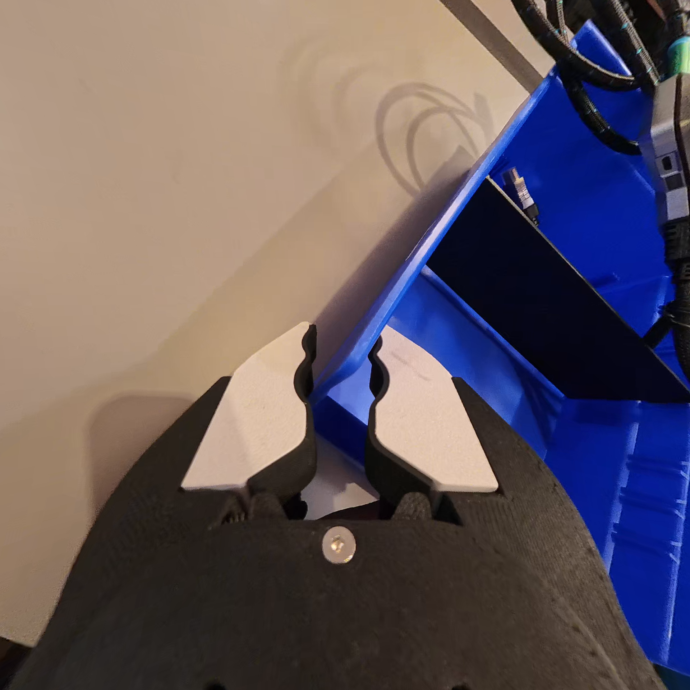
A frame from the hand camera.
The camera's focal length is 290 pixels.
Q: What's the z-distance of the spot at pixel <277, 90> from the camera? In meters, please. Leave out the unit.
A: 0.213
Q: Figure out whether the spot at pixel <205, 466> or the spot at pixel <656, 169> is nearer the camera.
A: spot at pixel <205, 466>
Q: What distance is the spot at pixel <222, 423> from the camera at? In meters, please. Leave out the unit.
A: 0.078
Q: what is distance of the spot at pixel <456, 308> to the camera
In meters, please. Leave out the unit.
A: 0.229
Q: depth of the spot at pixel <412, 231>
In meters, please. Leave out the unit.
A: 0.233
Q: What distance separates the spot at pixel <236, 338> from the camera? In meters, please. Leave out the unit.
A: 0.170
